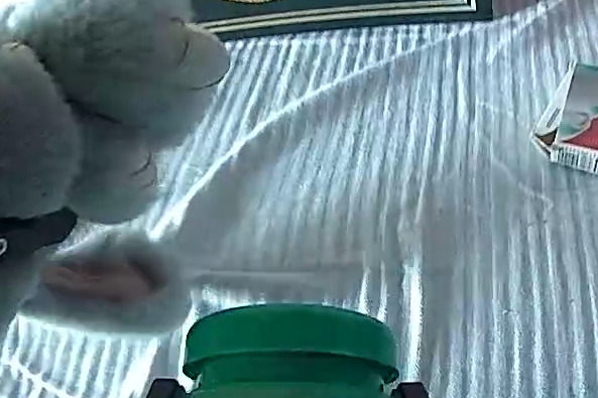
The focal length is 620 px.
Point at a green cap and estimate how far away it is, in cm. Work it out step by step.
Position in the image: (262, 328)
Endpoints: (187, 340), (394, 342)
Size in pixels = √((394 − 187)² + (342 − 340)²) = 207 px
Actual size ≈ 3.8 cm
Depth = focal length × actual size ÷ size in pixels = 620 × 3.8 ÷ 207 = 11.4 cm
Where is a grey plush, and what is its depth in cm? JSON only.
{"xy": [55, 101], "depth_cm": 15.1}
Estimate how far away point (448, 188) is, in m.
0.29
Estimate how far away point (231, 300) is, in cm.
28.0
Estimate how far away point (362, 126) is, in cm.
33.3
